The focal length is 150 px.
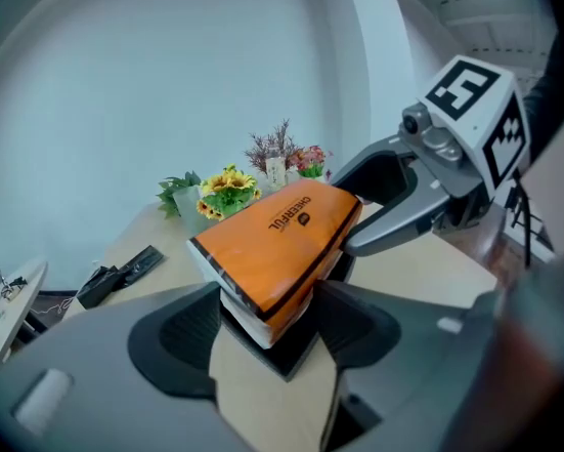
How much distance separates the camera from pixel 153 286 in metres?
0.283

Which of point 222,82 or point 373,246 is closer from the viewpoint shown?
point 373,246

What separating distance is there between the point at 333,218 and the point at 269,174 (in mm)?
392

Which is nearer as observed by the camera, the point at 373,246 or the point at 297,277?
the point at 297,277

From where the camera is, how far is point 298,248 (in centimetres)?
10.9

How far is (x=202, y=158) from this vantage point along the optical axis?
0.743 metres

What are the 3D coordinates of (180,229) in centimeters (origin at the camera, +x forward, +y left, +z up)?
(48.2, 35.7, -1.7)

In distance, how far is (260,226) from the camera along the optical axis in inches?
4.70

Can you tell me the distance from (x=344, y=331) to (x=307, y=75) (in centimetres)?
112.9

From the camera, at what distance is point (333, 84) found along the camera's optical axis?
0.747 m

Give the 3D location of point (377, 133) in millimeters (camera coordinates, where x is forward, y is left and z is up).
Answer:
(749, -575, 527)

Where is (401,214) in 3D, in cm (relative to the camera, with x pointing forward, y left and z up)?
(10.5, -9.3, 0.7)

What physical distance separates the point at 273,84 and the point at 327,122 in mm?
419

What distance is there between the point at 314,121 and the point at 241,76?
1.690 feet

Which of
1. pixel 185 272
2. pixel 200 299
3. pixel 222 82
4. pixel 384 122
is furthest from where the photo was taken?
pixel 384 122

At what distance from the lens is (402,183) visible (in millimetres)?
151

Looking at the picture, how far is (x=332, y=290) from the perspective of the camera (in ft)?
0.260

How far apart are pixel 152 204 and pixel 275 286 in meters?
1.009

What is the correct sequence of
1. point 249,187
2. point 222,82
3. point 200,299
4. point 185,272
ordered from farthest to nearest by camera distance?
point 222,82 → point 249,187 → point 185,272 → point 200,299

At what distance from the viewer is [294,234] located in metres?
0.117

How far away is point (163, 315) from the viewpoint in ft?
0.145

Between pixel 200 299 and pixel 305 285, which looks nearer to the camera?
pixel 200 299

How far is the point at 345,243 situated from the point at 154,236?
1.997ft
